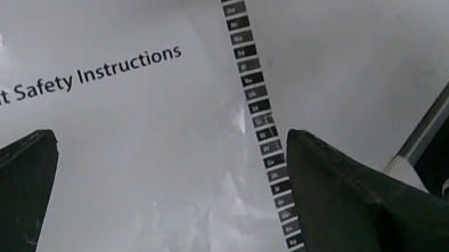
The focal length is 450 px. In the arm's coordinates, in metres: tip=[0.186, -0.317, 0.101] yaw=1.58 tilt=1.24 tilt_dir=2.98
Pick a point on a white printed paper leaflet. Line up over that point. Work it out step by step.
White printed paper leaflet: pixel (57, 7)
Where the gripper would land: (94, 172)
Offset right in the image: about -0.026 m
Offset up in the image: about 0.086 m
Image right, in the arm's axes = (cos(yaw), sin(yaw)) = (cos(1.58), sin(1.58)) = (-0.009, 1.000)
Image up, in the arm's axes = (-sin(yaw), cos(yaw)) = (-1.000, -0.009)
Move = offset right * image right + offset up * image up = -0.026 * (-0.009, 1.000) + 0.086 * (-1.000, -0.009) = (-0.086, -0.027) m
New position = tip + move = (0.186, -0.317) + (-0.086, -0.027) = (0.100, -0.344) m
Length of the move = sqrt((-0.086)^2 + (-0.027)^2) = 0.090 m
Lined up already (within 0.02 m)? 0.090 >= 0.02, so no
